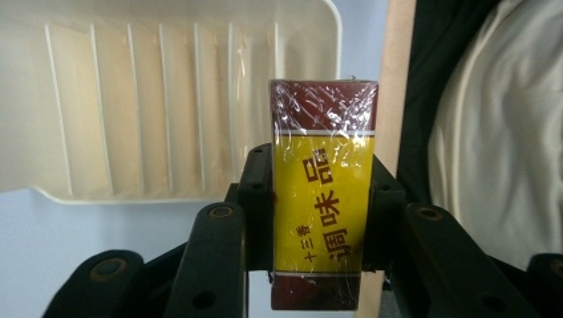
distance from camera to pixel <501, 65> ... 281 millimetres
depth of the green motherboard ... Not in this picture
